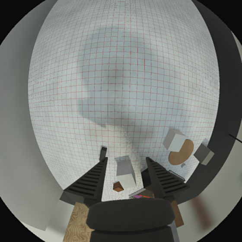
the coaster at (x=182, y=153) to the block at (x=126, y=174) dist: 0.179 meters.
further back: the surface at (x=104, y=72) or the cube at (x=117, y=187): The cube at (x=117, y=187).
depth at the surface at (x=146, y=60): 0.148 meters.
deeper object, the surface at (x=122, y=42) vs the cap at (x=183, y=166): The cap at (x=183, y=166).
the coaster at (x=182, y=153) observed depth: 0.211 meters.
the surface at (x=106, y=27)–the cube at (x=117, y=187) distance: 0.447 meters.
